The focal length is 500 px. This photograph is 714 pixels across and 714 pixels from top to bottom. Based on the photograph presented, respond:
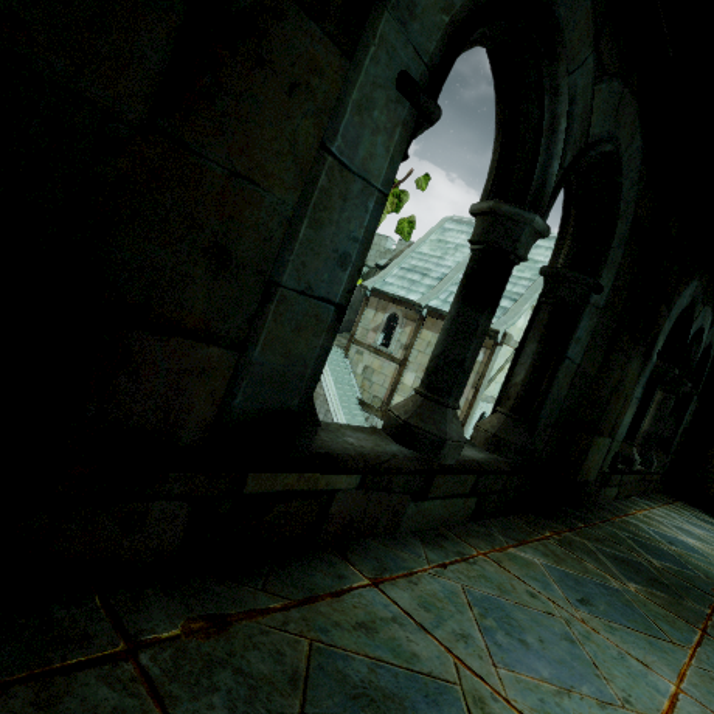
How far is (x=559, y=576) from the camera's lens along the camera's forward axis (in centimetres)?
250

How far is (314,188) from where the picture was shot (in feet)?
4.38

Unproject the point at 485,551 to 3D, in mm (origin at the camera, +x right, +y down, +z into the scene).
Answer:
(637, 958, 2450)

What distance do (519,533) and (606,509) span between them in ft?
7.16

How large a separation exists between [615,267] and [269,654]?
2.90m

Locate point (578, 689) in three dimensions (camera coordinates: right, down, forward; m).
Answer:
(0.71, 1.07, 1.59)

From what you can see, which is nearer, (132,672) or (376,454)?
(132,672)

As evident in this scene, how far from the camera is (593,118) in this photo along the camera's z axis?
2264mm

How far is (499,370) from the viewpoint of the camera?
22.6 metres

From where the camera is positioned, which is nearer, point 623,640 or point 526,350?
point 623,640

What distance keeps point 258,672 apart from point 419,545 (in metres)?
1.17

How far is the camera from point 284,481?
5.40 ft

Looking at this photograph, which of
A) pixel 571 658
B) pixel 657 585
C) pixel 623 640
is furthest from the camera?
pixel 657 585

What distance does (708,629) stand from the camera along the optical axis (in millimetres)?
2551

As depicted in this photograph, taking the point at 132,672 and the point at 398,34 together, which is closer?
the point at 132,672

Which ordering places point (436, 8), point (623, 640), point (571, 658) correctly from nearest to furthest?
point (436, 8) → point (571, 658) → point (623, 640)

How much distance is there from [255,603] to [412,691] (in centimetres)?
48

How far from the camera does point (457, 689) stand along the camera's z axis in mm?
1378

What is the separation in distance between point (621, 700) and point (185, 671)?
1.41 m

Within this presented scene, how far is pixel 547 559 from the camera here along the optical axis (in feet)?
8.77

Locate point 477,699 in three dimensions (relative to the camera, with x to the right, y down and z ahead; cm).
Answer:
(33, 94, 137)

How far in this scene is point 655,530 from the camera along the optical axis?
14.9 ft

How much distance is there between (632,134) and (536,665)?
258 centimetres
